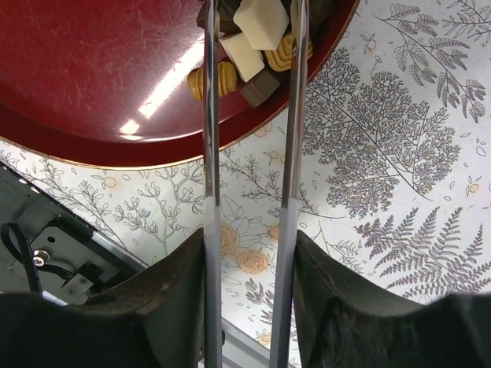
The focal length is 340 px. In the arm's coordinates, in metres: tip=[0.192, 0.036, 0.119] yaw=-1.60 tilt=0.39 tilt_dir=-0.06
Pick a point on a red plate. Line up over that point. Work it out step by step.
Red plate: pixel (61, 71)
Going straight down, the gripper lands at: (249, 144)
Error right in the image ≈ -0.123 m
Error up in the image ≈ 0.054 m
Image right, in the arm's axes = (cos(yaw), sin(yaw)) = (cos(-1.60), sin(-1.60)) = (-0.029, -1.000)
Image up, in the arm's axes = (-sin(yaw), cos(yaw)) = (1.000, -0.029)
Move = error right × image right + error up × image up = -0.123 × (-0.029, -1.000) + 0.054 × (1.000, -0.029) = (0.058, 0.121) m
Goal = tip + move = (0.192, 0.036) + (0.058, 0.121) = (0.250, 0.157) m
Length of the move = √(0.058² + 0.121²) = 0.134 m
Lined up before moving (within 0.02 m)? 0.134 ≥ 0.02, so no
